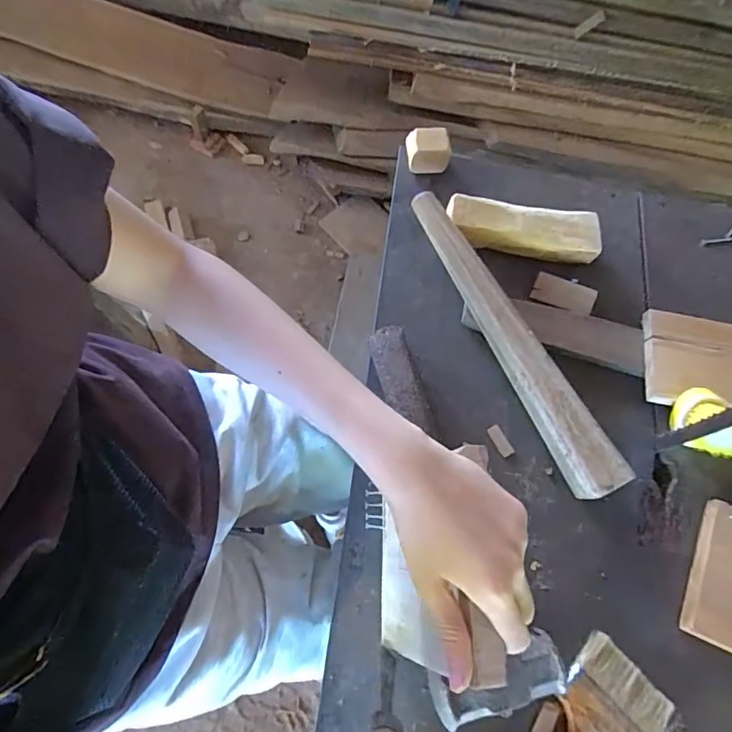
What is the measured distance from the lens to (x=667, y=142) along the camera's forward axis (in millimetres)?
1361

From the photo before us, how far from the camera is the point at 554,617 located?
1.544 ft

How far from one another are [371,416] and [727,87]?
155.1 centimetres

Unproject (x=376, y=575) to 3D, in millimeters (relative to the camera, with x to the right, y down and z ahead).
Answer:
(10, 195, 464)

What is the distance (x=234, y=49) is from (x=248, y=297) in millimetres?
1525

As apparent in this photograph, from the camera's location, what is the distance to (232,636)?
18.96 inches

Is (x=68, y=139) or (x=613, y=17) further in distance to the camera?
(x=613, y=17)

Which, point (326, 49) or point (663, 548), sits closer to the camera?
point (663, 548)

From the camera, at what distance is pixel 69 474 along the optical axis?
33.4 centimetres

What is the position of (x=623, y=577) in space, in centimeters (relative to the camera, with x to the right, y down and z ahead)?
(25.3, 20.9, 49.0)

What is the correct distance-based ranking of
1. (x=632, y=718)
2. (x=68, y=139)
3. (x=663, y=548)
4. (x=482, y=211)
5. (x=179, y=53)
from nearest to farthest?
(x=68, y=139) < (x=632, y=718) < (x=663, y=548) < (x=482, y=211) < (x=179, y=53)

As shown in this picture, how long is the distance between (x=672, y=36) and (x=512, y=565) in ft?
4.96

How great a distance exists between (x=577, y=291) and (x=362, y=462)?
0.38 meters

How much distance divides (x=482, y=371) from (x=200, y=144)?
1.34m

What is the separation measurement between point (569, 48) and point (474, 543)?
4.674ft

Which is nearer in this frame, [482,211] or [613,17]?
[482,211]

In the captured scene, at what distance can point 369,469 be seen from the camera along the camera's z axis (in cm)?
31.4

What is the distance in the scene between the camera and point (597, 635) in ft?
1.53

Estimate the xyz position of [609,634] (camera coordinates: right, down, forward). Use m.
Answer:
(0.229, 0.252, 0.467)

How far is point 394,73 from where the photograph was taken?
1321 millimetres

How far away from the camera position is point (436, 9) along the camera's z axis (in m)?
1.26

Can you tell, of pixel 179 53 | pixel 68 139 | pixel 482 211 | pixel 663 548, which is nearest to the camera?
pixel 68 139

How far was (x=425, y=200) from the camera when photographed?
21.93 inches
